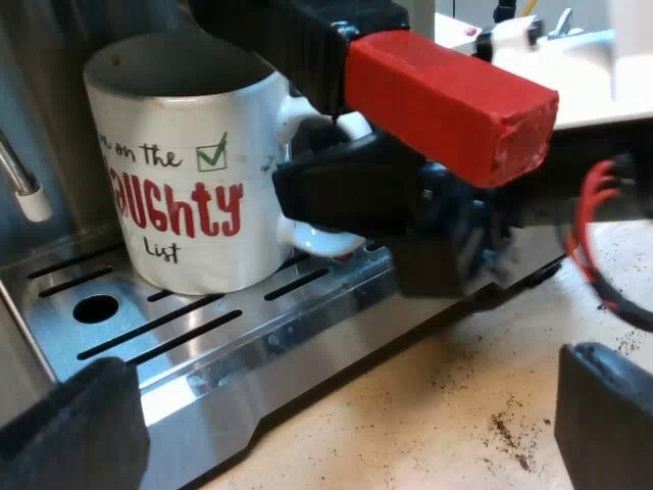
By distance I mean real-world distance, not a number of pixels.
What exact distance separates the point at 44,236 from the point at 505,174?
0.251 metres

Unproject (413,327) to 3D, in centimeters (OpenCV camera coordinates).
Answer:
(4.0, 3.4, 31.6)

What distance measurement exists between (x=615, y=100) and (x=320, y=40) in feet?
0.309

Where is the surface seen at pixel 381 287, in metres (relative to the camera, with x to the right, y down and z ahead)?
(0.022, 0.013, 0.292)

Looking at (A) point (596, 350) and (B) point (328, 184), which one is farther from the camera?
(B) point (328, 184)

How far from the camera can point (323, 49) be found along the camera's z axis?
5.75 inches

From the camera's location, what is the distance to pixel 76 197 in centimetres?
30.3

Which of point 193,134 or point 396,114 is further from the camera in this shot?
point 193,134

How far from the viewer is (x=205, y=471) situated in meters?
0.260

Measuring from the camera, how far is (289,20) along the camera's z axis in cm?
15.4

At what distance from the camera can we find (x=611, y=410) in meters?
0.097

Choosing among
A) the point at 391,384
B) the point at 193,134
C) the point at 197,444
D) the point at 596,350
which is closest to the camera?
the point at 596,350

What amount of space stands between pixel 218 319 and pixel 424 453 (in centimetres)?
11.1

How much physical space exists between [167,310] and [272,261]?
0.051 meters

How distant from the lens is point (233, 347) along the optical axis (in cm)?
25.8

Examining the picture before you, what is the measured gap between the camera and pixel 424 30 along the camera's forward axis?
1.324ft

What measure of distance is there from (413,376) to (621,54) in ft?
0.606

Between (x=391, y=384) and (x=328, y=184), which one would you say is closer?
(x=328, y=184)

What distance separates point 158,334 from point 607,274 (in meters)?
0.274

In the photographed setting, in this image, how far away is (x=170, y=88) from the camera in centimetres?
26.7

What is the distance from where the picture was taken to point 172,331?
0.865ft

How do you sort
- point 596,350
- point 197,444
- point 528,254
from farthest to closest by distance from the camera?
1. point 528,254
2. point 197,444
3. point 596,350

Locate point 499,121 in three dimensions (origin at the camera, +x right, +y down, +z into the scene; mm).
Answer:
(31, -26, 117)
